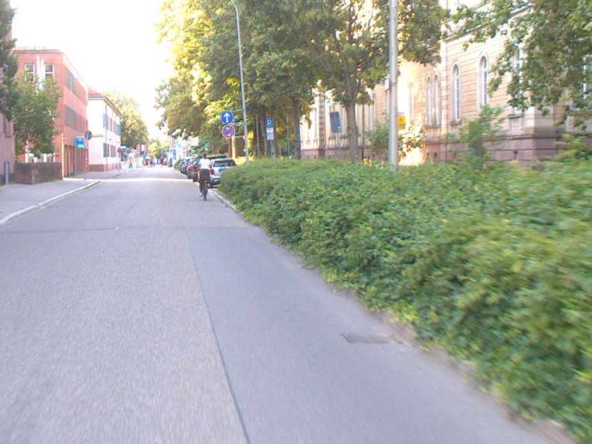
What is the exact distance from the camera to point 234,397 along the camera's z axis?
6.94m

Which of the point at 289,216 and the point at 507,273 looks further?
the point at 289,216

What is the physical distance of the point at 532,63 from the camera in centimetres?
3405

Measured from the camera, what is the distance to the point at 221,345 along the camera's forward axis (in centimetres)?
881

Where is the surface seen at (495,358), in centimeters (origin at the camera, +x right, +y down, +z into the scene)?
(137, 90, 739)

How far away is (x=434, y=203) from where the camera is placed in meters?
12.0

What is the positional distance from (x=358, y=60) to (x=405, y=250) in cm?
1777

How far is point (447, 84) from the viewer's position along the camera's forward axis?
216 feet

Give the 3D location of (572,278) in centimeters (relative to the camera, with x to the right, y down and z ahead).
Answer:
(165, 31, 641)

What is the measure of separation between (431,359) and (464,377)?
70cm

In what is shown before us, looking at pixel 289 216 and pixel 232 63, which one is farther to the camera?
pixel 232 63

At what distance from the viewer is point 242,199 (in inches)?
1305

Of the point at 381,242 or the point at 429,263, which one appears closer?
the point at 429,263

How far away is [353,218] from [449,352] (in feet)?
17.1

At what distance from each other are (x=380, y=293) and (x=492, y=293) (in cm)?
322

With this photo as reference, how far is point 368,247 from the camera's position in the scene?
11.7 meters

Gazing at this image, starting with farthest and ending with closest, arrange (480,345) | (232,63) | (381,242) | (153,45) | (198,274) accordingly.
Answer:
1. (153,45)
2. (232,63)
3. (198,274)
4. (381,242)
5. (480,345)

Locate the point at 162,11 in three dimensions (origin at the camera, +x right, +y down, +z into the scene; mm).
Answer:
(-8859, -13424, 67344)

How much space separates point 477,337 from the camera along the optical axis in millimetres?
7969

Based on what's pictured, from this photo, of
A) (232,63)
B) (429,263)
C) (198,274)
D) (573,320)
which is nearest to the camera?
(573,320)

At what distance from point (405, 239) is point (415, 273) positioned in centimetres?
132

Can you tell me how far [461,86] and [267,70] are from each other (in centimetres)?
1931

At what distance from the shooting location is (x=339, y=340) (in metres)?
9.25
